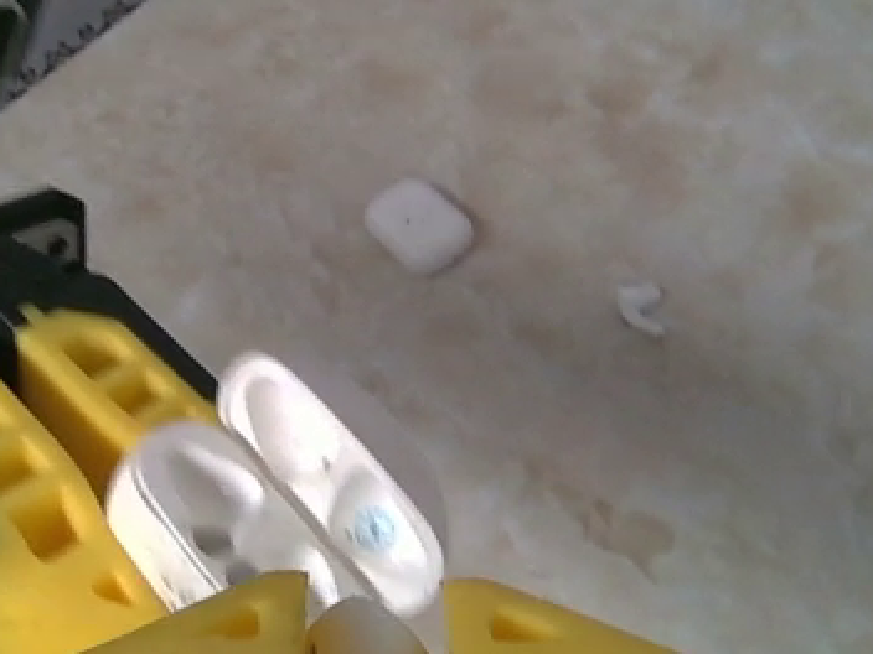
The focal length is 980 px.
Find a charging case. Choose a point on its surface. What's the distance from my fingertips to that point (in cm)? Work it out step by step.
Where the fingertips would meet: at (381, 626), depth: about 9.3 cm
Charging case: at (288, 489), depth: about 15.8 cm
Ahead = object depth - fingertip depth = 15.8 - 9.3 = 6.5 cm
Right of the fingertips: about -1.5 cm
Down from the fingertips: about 0.2 cm
Straight-line distance = sqrt(ahead^2 + right^2 + down^2) = sqrt(6.5^2 + (-1.5)^2 + 0.2^2) = 6.7 cm
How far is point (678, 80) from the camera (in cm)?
59.9
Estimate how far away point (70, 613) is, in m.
0.143
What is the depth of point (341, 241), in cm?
57.1
